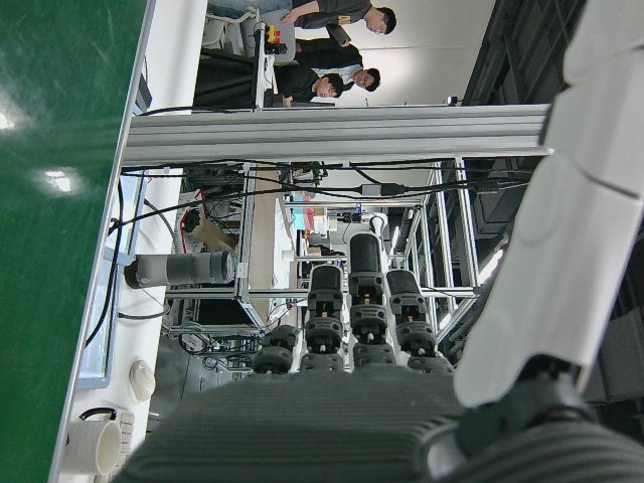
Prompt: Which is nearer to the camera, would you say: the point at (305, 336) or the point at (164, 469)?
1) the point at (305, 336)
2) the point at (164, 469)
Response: 2

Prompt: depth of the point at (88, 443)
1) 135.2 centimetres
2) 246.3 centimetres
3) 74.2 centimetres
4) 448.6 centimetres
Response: 3

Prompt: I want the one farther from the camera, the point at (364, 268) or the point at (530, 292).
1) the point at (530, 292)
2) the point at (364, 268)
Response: 2

